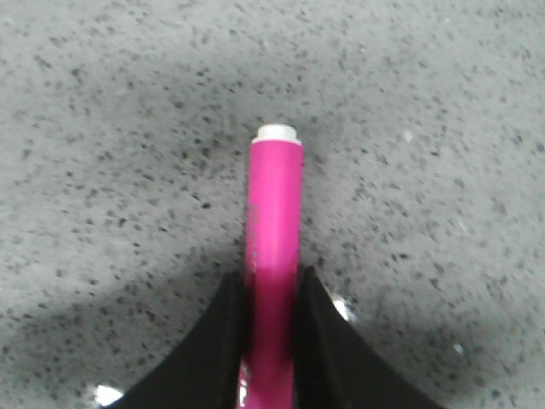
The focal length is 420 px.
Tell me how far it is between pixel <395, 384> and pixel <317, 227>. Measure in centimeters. Around 6.7 cm.
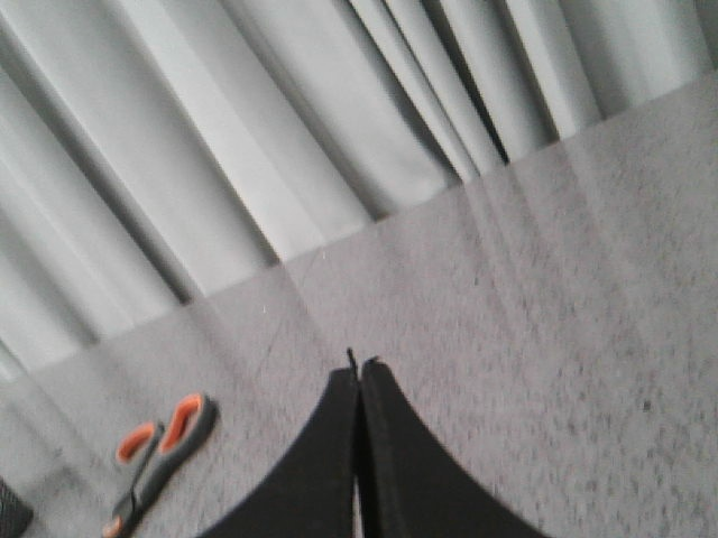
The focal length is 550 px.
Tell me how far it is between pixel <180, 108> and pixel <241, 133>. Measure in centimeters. Around 10.3 cm.
